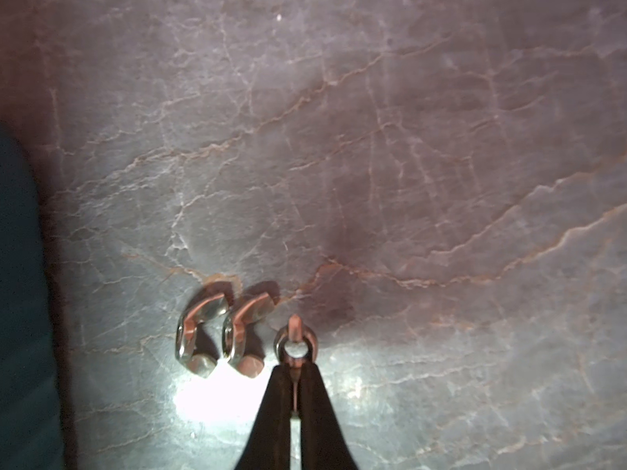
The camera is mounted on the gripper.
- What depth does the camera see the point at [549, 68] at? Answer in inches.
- 4.3 in
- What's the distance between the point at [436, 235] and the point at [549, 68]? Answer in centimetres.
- 7.3 cm
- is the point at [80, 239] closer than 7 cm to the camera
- no
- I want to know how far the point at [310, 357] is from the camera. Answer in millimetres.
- 103 mm
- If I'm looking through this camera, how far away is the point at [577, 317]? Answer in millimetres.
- 120 mm
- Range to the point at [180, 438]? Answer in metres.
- 0.114 m
